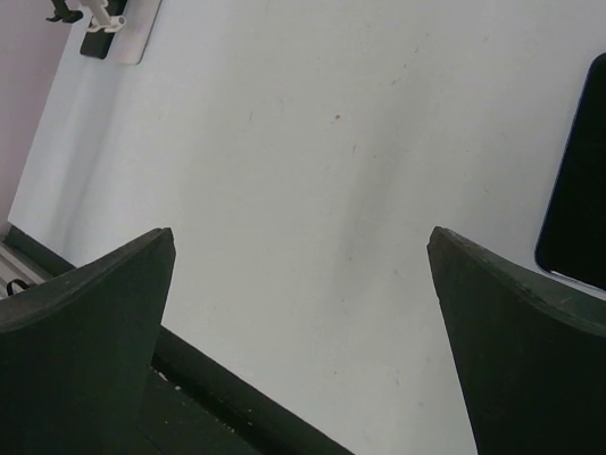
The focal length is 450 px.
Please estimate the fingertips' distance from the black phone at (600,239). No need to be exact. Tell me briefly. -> About 8 inches.
